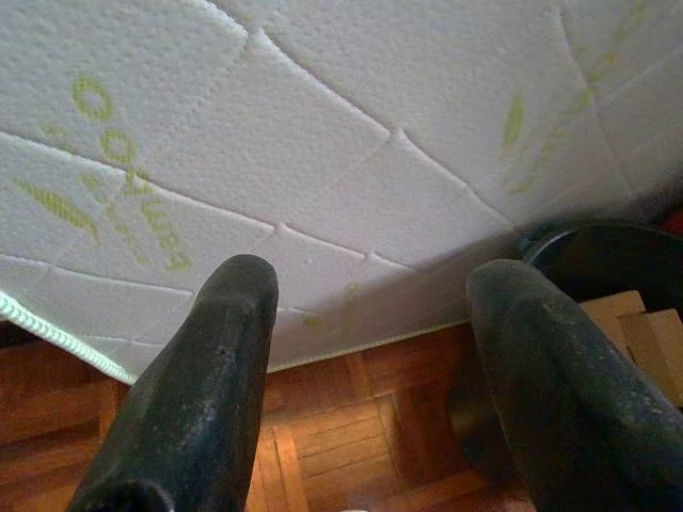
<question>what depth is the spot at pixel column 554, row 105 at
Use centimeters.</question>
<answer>It's about 27.5 centimeters away.</answer>
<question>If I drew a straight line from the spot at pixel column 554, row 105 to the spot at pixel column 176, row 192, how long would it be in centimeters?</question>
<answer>24.0 centimeters</answer>
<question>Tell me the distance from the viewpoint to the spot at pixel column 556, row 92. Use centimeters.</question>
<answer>26.6 centimeters or so.</answer>
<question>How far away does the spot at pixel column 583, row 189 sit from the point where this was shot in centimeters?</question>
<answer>Depth: 38.7 centimeters.</answer>
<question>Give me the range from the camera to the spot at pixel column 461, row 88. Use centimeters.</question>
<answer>That's 24.0 centimeters.</answer>
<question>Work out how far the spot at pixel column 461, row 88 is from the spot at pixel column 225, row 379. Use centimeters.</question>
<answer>I get 22.6 centimeters.</answer>
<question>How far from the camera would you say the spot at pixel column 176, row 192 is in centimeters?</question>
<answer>Depth: 24.8 centimeters.</answer>
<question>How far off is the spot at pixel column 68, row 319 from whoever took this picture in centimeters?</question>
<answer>Around 33.9 centimeters.</answer>
